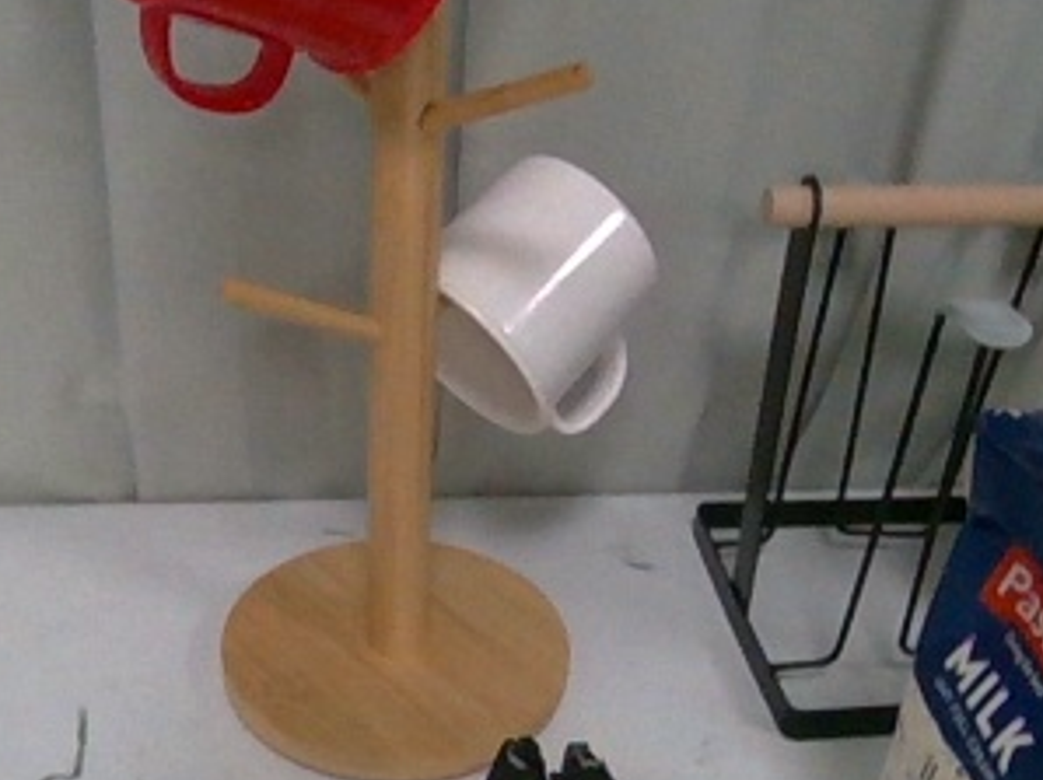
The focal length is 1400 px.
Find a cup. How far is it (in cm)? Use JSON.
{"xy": [544, 264], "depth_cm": 44.5}
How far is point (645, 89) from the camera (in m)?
0.48
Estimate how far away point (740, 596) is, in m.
0.53
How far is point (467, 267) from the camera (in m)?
0.44
